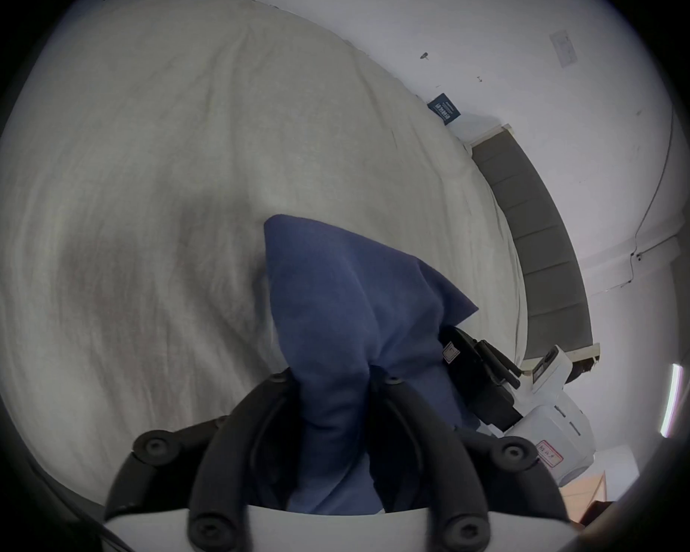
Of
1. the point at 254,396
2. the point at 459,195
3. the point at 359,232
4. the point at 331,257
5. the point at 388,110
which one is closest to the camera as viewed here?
the point at 254,396

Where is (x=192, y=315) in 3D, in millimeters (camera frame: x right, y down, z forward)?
(-74, 20, 85)

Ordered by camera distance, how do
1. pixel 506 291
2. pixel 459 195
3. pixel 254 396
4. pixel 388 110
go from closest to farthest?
pixel 254 396
pixel 388 110
pixel 459 195
pixel 506 291

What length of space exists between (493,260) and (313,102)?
1.817 ft

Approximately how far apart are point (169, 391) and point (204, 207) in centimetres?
9.8

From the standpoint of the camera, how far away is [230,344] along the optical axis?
94 mm

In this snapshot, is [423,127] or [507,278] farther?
[507,278]

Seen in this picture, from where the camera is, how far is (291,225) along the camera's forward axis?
0.353 feet

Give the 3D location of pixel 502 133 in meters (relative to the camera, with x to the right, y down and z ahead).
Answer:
(0.873, -0.775, 0.780)

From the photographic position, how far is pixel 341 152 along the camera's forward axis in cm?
19.0

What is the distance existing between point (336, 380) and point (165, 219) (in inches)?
4.68

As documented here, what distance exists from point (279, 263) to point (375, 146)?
21.9 cm

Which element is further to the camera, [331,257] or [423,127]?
[423,127]

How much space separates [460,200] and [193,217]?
48.1 cm

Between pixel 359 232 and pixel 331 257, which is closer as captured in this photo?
pixel 331 257

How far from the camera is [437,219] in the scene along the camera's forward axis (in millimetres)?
297

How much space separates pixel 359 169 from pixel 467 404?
0.852 feet

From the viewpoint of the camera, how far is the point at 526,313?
2.059 ft

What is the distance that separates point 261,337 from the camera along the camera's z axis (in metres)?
0.11

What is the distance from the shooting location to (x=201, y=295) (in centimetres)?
9.0

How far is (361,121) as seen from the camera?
0.769 feet

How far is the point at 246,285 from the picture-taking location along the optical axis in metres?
0.11

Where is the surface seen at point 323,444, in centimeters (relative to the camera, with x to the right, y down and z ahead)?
(-0.9, 7.8, 7.8)
